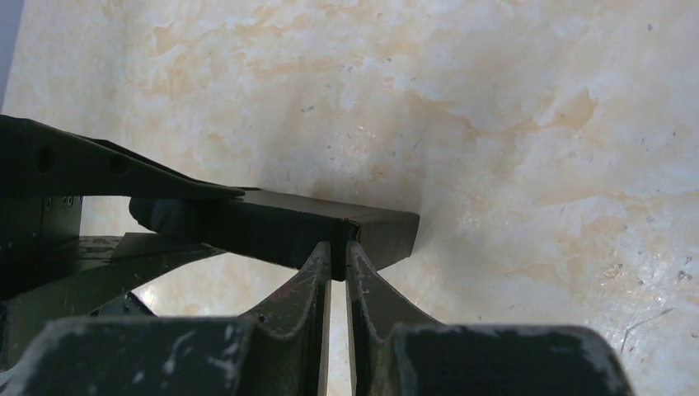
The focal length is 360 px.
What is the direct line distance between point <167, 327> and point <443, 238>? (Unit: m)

0.192 m

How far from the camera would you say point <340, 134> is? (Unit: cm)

24.5 cm

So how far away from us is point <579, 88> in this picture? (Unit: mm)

180 mm

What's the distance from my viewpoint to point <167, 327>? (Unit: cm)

3.3 cm

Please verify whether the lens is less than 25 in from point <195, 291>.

yes

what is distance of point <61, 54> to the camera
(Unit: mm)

434 mm

